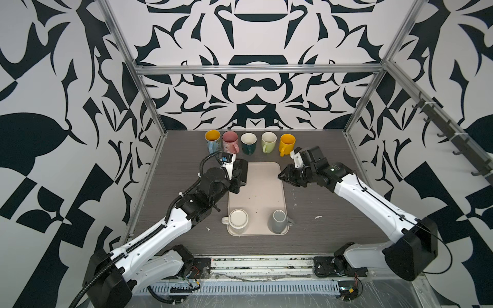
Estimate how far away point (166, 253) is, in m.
0.619
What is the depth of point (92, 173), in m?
0.712
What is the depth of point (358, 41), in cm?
87.5
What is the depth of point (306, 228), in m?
0.854
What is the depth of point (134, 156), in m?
0.986
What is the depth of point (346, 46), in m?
0.887
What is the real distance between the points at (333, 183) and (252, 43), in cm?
70.3
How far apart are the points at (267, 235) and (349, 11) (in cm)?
97.2
